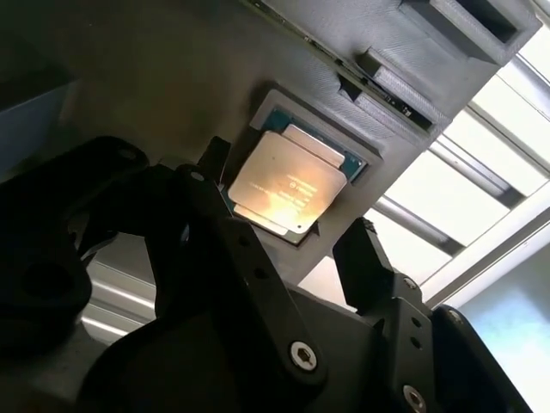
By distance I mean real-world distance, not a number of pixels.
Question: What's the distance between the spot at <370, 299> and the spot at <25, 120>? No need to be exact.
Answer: 14 cm

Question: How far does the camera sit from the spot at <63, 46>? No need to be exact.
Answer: 13 cm

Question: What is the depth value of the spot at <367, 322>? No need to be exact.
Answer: 9 cm

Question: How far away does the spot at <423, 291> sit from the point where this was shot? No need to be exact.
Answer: 21 cm

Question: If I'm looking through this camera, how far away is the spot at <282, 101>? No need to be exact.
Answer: 13 cm

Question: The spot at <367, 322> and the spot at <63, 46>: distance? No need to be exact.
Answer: 15 cm

